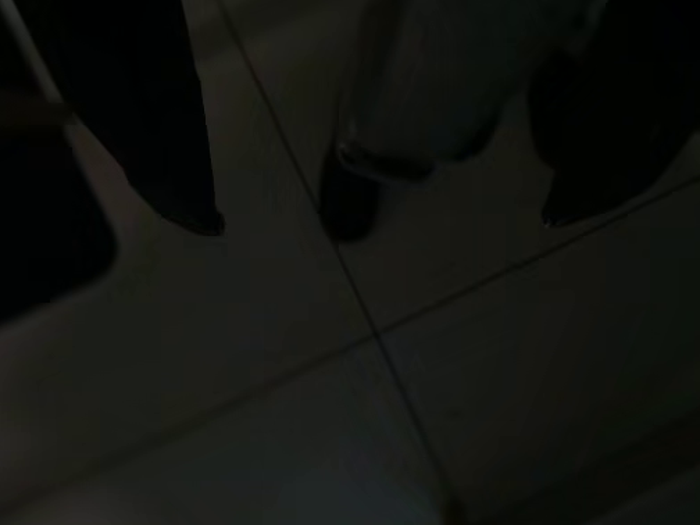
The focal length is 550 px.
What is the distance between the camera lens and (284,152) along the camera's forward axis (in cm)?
65.8

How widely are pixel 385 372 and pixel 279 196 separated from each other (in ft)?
0.806

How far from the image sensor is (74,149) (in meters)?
0.652

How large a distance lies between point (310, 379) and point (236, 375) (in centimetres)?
8.9

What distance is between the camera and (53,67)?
7.3 cm

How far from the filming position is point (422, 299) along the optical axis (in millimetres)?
666

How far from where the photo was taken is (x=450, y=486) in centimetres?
67.2

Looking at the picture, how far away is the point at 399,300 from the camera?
66.5cm

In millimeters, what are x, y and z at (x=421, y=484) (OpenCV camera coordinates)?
(88, 274, 671)

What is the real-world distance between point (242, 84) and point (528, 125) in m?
0.339

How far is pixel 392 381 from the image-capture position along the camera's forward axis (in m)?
0.667

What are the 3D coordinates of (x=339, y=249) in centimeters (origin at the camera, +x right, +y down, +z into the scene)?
(-1.3, -1.4, 66.3)

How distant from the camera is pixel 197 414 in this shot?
0.665 metres

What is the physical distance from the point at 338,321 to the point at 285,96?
27.1 centimetres

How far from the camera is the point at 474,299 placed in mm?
668

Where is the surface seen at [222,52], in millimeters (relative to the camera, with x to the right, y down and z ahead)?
(-147, -243, 652)

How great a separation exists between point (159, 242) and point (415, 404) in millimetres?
366

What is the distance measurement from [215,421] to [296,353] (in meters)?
0.130
